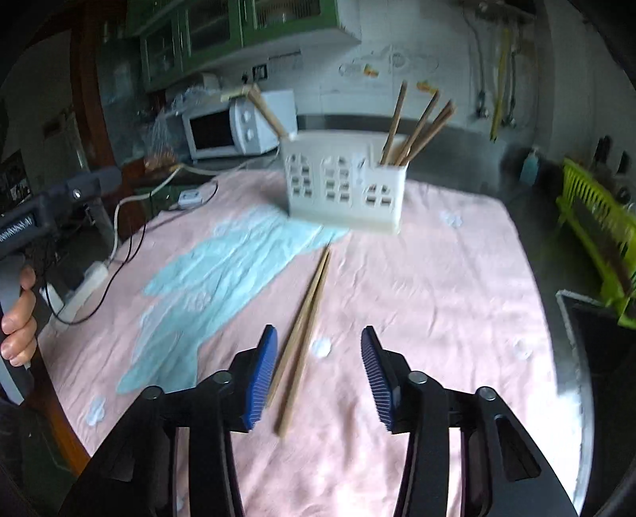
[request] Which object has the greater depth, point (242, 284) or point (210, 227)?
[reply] point (210, 227)
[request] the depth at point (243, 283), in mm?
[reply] 309 mm
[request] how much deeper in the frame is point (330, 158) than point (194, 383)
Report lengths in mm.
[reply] 114 mm
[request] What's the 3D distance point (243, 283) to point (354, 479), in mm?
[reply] 257 mm
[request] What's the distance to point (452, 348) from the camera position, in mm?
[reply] 213 mm
